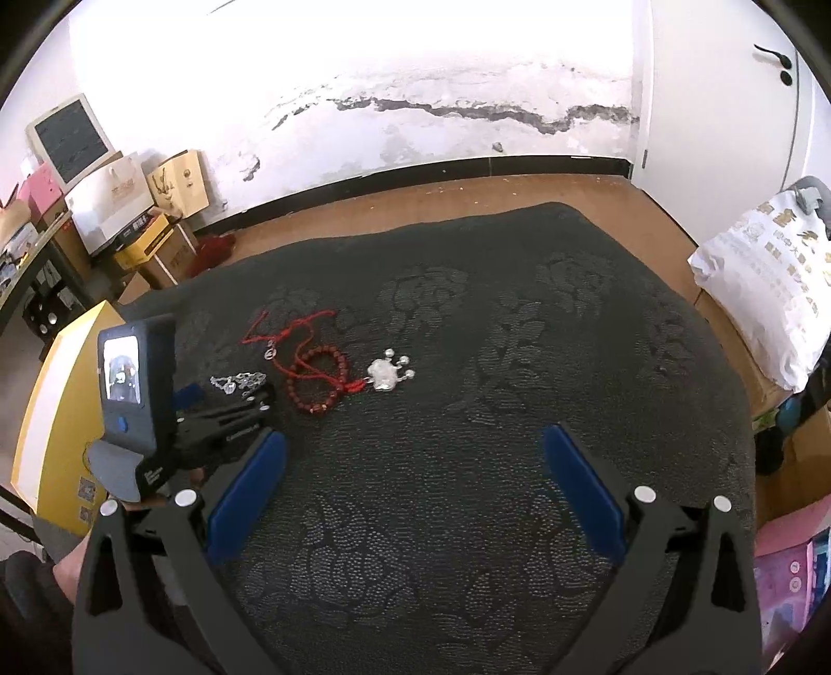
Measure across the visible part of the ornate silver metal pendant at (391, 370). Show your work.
Physical size ≈ 3.8 cm
Edges: (373, 387), (407, 356)
Apparent size = √((407 − 373)² + (387 − 356)²) = 46 px
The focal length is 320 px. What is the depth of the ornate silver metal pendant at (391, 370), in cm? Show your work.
Distance from the camera = focal length × physical size / apparent size = 320 × 3.8 / 46 = 26.4 cm
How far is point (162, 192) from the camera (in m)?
1.118
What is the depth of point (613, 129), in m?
1.118
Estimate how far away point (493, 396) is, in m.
0.236
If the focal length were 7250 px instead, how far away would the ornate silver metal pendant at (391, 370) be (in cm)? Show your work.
Distance from the camera = focal length × physical size / apparent size = 7250 × 3.8 / 46 = 598.9 cm
